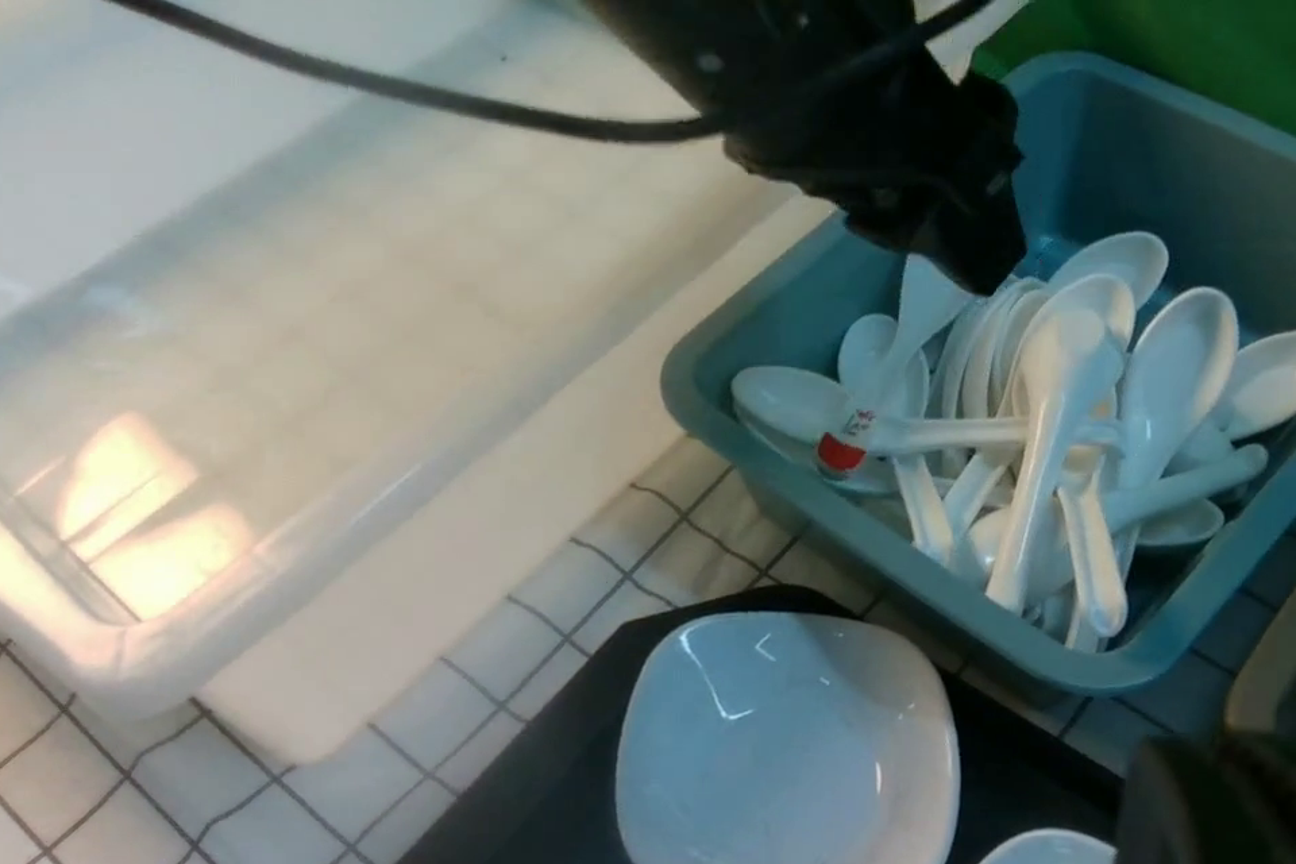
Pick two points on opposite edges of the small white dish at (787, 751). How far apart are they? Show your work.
True size ≈ 12.6 cm
Edges: (619, 756), (958, 787)
Apparent size = √((958 - 619)² + (787 - 756)²) = 340 px
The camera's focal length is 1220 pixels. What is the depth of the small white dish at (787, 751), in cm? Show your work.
Distance = focal length · true size / apparent size = 1220 · 12.6 / 340 = 45.2 cm
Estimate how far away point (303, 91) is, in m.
0.71
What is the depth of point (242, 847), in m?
0.47
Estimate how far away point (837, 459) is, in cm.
50.0
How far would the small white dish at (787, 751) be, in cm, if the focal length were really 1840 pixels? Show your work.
Distance = focal length · true size / apparent size = 1840 · 12.6 / 340 = 68.2 cm
